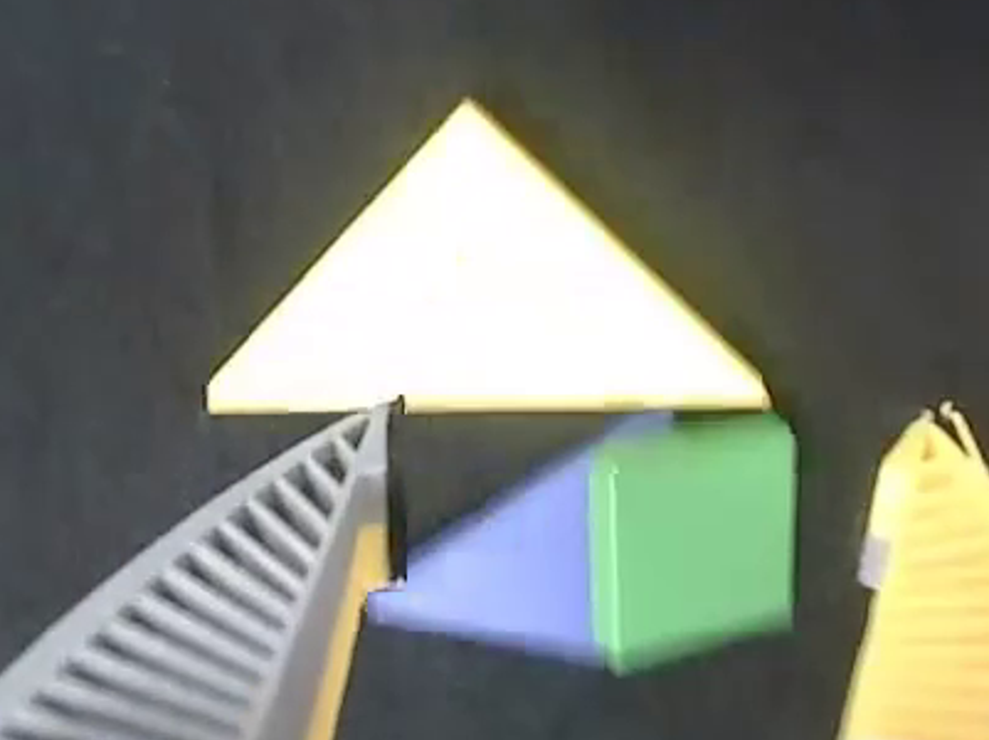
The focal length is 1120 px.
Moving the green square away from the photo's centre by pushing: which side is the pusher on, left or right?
Left.

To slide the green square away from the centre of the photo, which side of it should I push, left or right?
Left.

